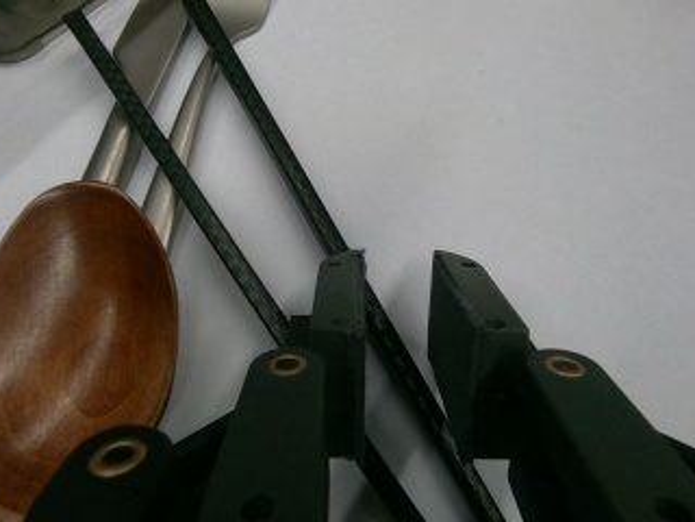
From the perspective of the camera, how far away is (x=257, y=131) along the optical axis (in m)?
0.143

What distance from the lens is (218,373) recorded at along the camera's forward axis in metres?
0.112

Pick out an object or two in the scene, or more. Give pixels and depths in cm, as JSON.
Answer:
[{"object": "black chopstick", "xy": [407, 364], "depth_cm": 9.5}, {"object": "wooden spoon", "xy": [64, 327], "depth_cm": 9.9}]

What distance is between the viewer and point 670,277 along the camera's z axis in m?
0.124

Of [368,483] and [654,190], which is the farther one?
[654,190]

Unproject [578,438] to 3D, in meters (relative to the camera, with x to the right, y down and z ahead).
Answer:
(0.027, 0.020, 0.053)

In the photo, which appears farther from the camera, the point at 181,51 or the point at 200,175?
the point at 181,51

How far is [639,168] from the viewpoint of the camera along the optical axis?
0.460ft

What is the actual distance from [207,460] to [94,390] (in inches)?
1.91

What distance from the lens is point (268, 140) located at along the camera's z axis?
0.458ft

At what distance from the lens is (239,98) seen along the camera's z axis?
0.486ft

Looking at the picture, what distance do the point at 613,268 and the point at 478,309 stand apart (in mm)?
71

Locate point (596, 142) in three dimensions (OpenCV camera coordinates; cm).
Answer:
(7.8, -3.7, 14.5)

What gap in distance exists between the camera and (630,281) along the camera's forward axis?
12.3 cm

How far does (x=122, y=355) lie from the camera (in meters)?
0.099

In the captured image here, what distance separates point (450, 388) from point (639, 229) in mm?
87

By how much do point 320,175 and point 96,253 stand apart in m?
0.063

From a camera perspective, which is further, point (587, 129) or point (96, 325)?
point (587, 129)
